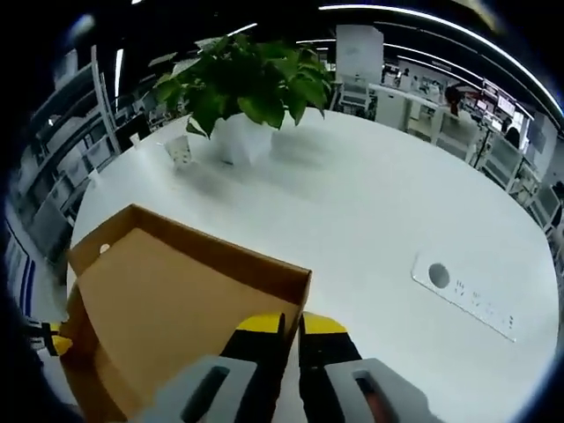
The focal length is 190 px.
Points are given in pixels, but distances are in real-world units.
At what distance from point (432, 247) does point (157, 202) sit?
55.4 centimetres

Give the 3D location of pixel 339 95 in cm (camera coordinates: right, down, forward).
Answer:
(77.2, -209.8, 236.5)

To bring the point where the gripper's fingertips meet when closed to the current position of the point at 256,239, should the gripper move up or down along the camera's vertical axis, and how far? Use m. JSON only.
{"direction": "up", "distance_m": 0.037}

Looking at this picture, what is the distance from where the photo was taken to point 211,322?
0.132 m

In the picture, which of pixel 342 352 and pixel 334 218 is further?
pixel 334 218

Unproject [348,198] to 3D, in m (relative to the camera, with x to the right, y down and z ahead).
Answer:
(0.100, -0.049, 0.313)

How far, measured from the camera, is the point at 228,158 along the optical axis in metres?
0.412

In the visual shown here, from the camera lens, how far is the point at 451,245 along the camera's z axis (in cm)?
23.0

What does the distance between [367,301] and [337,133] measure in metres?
0.509

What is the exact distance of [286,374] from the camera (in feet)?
0.481

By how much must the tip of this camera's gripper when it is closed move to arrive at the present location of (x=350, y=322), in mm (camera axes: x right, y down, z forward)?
(54, 51, 54)

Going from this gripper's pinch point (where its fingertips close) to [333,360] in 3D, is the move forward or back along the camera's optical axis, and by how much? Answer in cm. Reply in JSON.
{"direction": "back", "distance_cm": 6.8}

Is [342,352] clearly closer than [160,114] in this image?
Yes

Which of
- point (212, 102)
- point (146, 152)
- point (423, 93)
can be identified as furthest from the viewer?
point (423, 93)

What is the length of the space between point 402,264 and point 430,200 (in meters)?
0.192

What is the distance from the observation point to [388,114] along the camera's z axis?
203.6 cm

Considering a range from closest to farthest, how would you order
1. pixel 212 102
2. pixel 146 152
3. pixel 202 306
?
pixel 202 306 → pixel 212 102 → pixel 146 152

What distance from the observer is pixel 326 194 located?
1.059ft

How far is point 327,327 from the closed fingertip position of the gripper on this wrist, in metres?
0.041

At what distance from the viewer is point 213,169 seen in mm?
411

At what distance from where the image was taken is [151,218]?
18.7cm

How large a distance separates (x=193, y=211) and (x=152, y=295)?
20.3cm

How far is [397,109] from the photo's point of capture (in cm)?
191.5

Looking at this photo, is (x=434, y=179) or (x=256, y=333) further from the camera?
(x=434, y=179)

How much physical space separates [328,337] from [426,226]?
289mm

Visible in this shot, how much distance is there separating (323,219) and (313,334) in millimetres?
214

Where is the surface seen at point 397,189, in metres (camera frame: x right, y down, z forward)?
(0.215, -0.075, 0.327)
